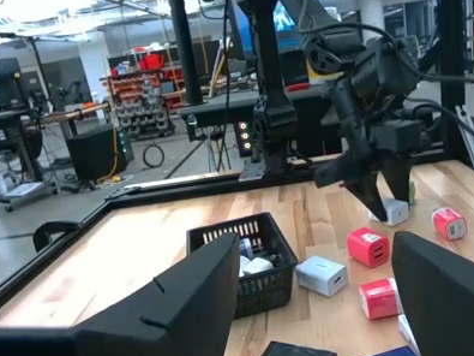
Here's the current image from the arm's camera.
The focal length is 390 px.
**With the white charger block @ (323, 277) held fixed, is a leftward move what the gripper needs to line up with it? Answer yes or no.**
no

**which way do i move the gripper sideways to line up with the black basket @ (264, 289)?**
left

